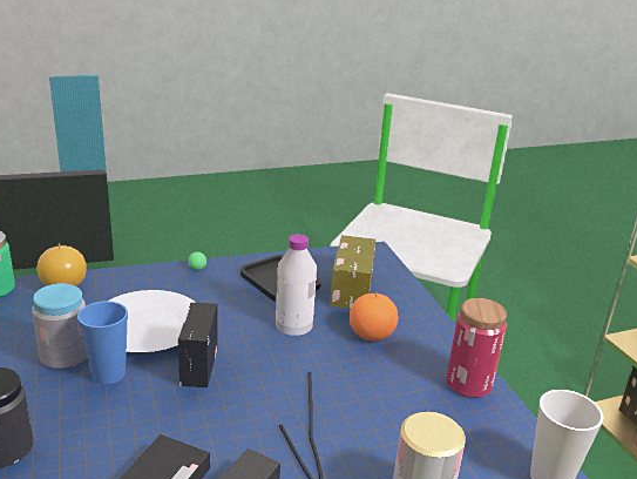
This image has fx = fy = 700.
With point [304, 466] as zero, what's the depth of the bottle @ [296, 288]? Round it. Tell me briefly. Around 22 cm deeper.
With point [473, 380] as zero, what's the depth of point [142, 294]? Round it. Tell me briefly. Around 19 cm deeper.
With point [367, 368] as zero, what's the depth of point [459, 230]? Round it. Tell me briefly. Around 126 cm deeper.
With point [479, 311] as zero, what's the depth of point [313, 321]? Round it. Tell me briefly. Around 20 cm deeper.
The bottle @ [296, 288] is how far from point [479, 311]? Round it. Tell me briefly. Straight line: 29 cm.
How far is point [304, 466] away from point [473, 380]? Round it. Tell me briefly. About 29 cm, straight-line.
